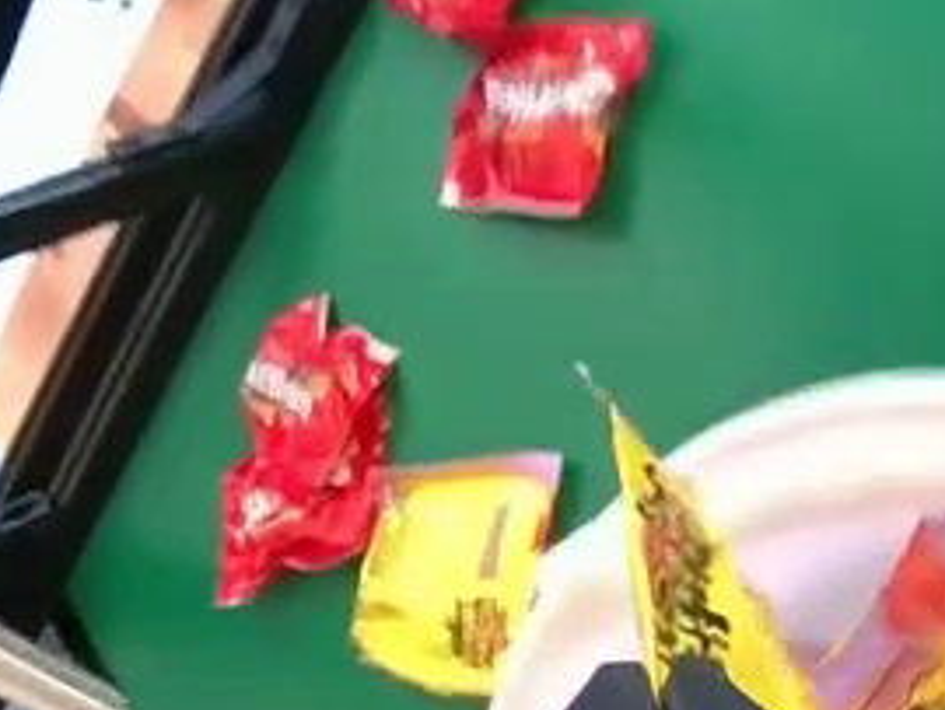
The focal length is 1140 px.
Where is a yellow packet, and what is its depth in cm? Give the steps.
Pixel: (446, 582)
Edge pixels: (422, 686), (476, 458)
Size in pixels = √((476 − 422)² + (686 − 458)²) = 234 px
True size ≈ 7.6 cm
Distance from the camera = focal length × true size ÷ size in pixels = 1140 × 7.6 ÷ 234 = 37.0 cm
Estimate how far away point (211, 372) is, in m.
0.491
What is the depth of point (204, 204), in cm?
49.1
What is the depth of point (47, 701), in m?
0.466
